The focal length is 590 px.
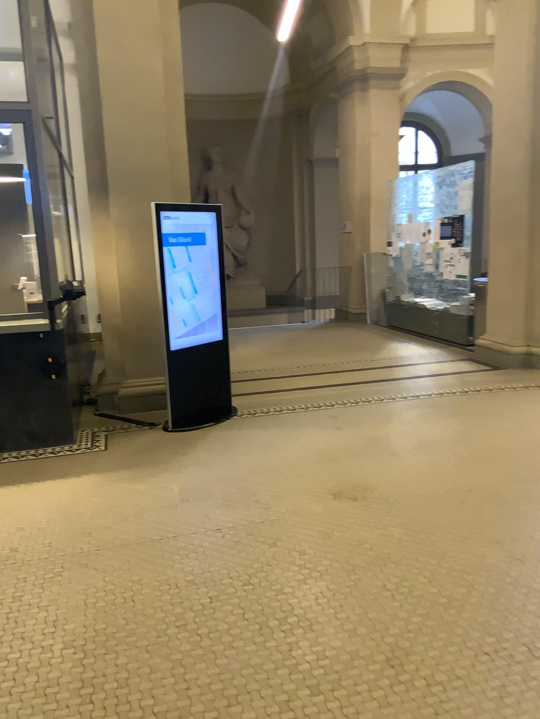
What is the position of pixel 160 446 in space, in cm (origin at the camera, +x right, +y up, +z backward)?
(-81, -71, -445)

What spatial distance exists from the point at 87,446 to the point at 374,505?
7.43ft

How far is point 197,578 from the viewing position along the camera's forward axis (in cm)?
269

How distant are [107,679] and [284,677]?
24.5 inches

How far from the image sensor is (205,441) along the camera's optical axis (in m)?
4.55

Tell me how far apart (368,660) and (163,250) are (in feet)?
10.9

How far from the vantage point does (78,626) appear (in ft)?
7.83

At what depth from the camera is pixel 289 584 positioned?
103 inches

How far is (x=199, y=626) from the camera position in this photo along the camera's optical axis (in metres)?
2.36

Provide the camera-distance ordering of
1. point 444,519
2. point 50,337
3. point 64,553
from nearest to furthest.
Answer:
point 64,553
point 444,519
point 50,337

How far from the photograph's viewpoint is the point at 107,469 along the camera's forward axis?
13.3 ft

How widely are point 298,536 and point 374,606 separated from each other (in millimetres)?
680

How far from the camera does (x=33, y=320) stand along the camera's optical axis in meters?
4.39

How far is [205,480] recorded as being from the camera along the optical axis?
3.81m

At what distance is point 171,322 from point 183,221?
0.83 m

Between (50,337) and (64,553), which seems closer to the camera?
(64,553)

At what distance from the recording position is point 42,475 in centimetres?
396

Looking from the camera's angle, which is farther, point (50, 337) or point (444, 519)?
point (50, 337)

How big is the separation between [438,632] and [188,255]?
3479 millimetres

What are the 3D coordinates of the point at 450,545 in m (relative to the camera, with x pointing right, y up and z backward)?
(0.88, -0.94, -2.89)

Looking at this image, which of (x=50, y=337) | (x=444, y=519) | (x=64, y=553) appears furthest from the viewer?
(x=50, y=337)

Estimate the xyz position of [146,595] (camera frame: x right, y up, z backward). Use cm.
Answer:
(-53, -106, -258)
